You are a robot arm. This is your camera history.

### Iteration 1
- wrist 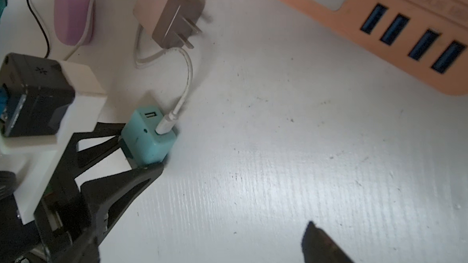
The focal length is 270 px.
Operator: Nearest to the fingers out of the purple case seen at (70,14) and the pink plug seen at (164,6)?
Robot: The pink plug

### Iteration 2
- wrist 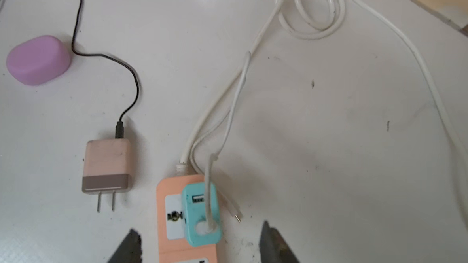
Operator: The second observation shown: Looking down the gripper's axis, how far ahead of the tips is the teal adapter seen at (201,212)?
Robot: 4.1 inches
